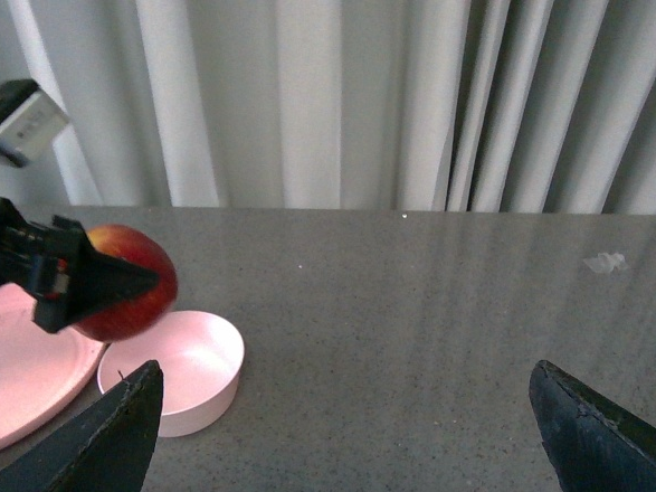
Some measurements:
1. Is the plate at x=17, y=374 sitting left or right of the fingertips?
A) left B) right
A
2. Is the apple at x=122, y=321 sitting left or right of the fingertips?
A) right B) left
B
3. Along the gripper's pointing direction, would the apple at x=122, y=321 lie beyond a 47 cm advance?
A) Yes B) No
B
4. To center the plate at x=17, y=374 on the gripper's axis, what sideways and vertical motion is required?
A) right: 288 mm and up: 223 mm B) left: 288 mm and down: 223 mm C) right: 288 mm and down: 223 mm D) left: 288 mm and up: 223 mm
B
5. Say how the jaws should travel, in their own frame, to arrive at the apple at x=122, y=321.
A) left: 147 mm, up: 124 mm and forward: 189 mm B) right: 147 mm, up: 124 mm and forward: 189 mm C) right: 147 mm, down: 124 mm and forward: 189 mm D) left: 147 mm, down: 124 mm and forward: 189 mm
D
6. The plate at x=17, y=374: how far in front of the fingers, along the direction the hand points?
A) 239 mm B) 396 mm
A
